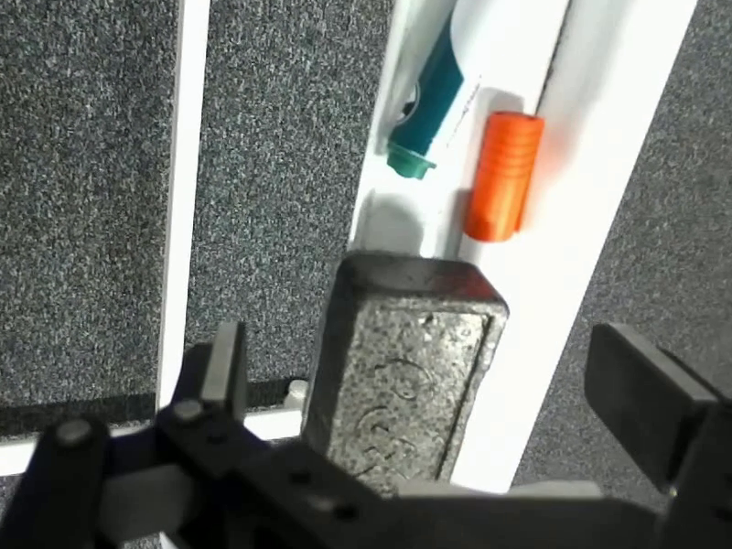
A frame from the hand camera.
[INFO] camera-to-dark block @ (x=405, y=382) distance (cm): 20
[INFO] farther from viewpoint the spot at pixel (x=665, y=279) vs the whiteboard tray @ (x=548, y=304): spot at pixel (x=665, y=279)
[INFO] distance camera to the spot at pixel (x=483, y=83) (cm): 21
[INFO] the spot at pixel (x=423, y=67) observed depth (cm): 19
